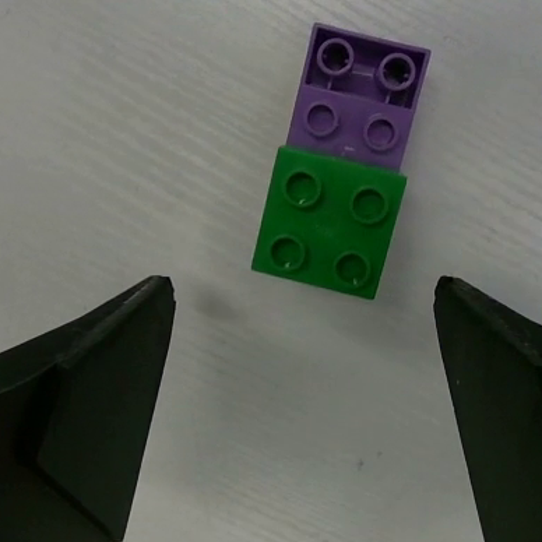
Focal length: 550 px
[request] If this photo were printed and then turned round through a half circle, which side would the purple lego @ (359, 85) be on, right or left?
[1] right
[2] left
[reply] [2]
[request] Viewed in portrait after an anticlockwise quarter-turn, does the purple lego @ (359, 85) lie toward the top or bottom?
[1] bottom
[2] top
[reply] [2]
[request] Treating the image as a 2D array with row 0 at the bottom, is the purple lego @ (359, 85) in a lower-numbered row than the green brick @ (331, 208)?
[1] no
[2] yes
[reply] [1]
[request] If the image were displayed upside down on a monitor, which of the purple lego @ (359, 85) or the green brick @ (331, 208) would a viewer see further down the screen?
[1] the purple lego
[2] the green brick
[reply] [1]
